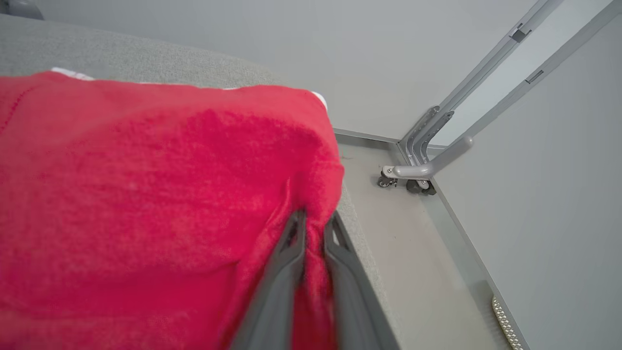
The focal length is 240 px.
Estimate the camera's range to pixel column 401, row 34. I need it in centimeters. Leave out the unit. 49.5
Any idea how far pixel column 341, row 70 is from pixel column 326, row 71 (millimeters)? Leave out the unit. 36
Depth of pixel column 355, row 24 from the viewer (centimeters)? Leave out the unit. 47.4
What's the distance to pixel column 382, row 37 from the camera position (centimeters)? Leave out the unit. 49.8
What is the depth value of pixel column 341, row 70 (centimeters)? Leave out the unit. 55.1
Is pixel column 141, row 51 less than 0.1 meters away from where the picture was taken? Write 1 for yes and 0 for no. 0
